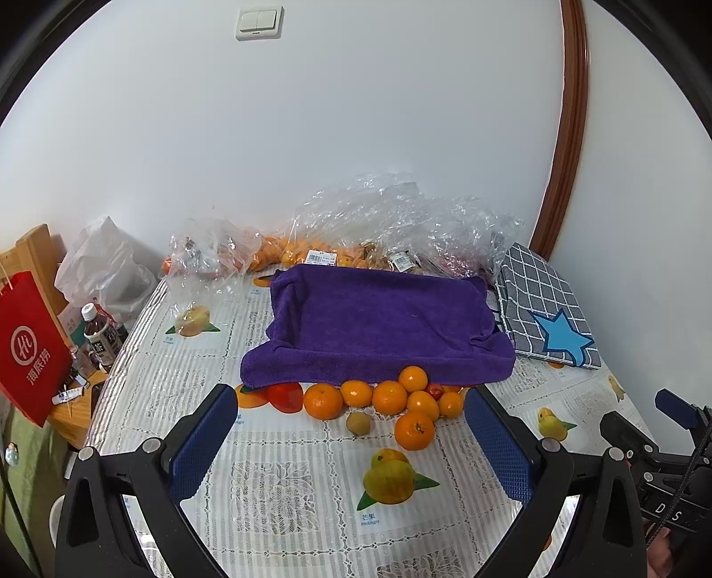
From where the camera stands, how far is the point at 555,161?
1.747ft

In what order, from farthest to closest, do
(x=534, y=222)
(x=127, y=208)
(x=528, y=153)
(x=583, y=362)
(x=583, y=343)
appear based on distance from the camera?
(x=534, y=222) > (x=528, y=153) > (x=127, y=208) > (x=583, y=343) > (x=583, y=362)

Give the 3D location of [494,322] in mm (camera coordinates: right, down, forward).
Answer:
(230, 23, 402)

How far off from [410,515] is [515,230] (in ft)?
1.921

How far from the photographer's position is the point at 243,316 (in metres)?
0.396

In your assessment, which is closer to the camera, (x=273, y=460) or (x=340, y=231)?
(x=273, y=460)

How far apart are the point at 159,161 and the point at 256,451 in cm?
60.3

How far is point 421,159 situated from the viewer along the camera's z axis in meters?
0.531

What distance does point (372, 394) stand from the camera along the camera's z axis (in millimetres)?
294

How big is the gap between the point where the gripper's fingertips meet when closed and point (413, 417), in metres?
0.160

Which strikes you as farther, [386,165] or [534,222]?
[534,222]

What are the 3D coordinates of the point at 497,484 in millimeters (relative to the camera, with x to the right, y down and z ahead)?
(158, 192, 221)

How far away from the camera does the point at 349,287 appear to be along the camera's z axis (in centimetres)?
47.5

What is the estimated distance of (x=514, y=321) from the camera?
0.433m

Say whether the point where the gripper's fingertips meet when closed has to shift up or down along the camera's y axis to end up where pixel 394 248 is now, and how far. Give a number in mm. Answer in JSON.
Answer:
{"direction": "up", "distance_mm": 153}

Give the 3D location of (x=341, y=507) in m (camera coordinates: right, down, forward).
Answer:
(-0.010, 0.183, 0.201)

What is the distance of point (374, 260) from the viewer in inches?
20.68

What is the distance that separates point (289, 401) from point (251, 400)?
43 mm

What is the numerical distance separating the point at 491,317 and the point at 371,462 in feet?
0.995

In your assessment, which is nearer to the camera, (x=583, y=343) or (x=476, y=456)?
(x=476, y=456)

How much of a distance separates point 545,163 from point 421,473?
812 mm

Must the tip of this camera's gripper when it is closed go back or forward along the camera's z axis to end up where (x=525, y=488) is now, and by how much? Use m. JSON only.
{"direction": "back", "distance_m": 0.077}

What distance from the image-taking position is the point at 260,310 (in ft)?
1.359

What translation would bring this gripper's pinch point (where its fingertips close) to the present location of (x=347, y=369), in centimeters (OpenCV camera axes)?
(-0.5, 3.7, 18.4)

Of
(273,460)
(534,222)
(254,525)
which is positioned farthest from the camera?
(534,222)

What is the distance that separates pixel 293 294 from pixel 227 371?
0.509 feet

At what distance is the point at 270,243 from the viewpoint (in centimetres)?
52.7
